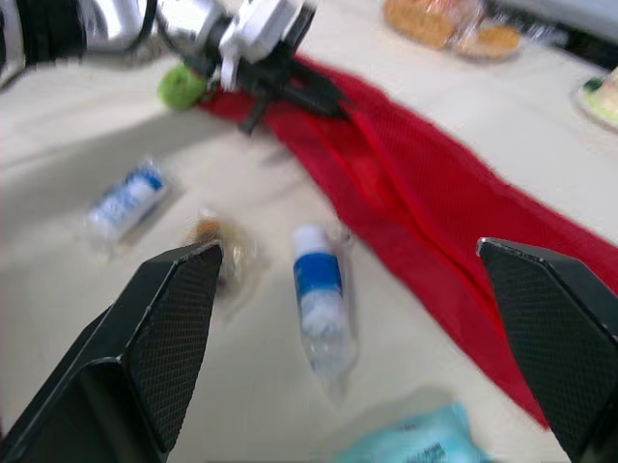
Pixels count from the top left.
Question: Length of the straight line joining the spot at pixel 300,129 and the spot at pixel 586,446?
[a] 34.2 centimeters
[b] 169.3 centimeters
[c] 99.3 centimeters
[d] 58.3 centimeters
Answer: a

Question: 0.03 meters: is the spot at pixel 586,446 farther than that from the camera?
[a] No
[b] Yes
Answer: b

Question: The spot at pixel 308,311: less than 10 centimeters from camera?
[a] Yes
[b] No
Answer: b

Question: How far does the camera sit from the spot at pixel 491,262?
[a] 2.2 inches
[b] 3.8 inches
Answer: b

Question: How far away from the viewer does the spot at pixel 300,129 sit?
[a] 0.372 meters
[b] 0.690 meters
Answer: a

